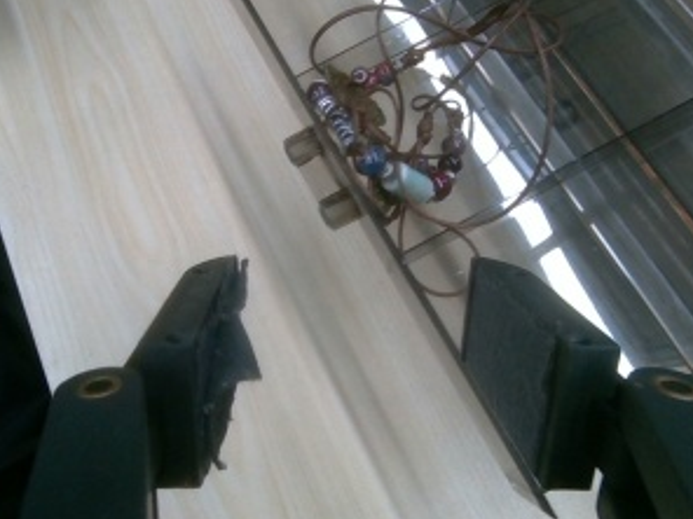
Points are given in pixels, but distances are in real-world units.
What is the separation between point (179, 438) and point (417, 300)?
0.559 feet

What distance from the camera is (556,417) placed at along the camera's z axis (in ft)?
0.25

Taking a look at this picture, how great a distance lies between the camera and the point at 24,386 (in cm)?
29.0

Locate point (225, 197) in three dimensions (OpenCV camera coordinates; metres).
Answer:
(-0.058, -0.030, 0.240)

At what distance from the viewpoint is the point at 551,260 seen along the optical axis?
240 millimetres

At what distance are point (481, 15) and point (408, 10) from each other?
38mm

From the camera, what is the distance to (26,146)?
24.1 centimetres

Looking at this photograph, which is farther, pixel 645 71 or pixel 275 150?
pixel 645 71

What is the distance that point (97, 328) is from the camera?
219 mm

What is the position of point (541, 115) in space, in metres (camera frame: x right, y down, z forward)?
(0.096, -0.071, 0.259)

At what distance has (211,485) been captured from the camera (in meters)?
0.20

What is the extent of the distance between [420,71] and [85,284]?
0.639 ft

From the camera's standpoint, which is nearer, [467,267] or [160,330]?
[160,330]

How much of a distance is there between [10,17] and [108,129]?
94mm

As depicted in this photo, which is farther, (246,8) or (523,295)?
(246,8)

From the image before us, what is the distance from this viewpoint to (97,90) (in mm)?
252

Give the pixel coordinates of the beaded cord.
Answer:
(394,155)

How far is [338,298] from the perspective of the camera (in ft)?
0.75
